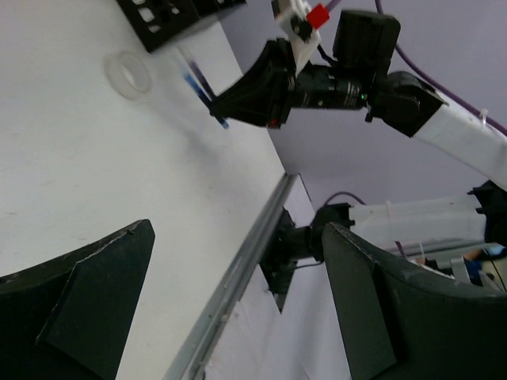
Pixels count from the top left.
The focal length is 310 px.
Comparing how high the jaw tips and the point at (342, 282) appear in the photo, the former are higher.
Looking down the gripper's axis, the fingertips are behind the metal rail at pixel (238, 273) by 12cm.
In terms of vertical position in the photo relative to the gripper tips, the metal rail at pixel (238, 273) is further down.
